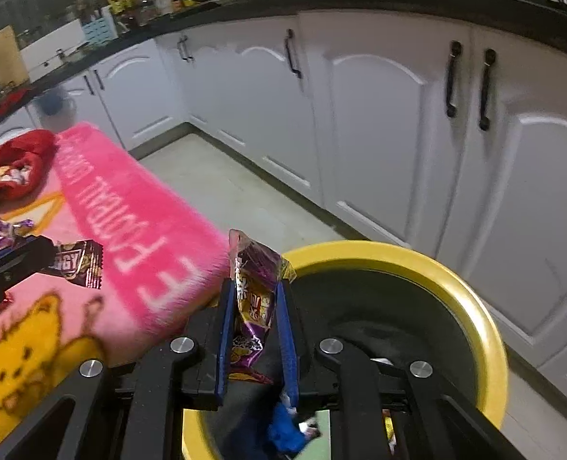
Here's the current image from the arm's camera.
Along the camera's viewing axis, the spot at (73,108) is 120cm out.
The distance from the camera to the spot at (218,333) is 9cm.
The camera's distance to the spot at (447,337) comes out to 24cm.
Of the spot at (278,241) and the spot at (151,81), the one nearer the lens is the spot at (278,241).
